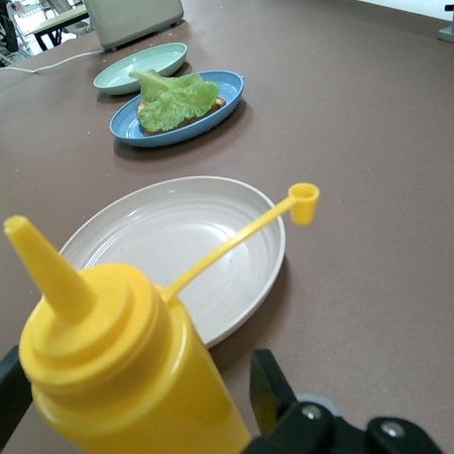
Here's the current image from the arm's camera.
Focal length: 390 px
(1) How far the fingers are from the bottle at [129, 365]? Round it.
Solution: Around 8 cm to the bottle at [129, 365].
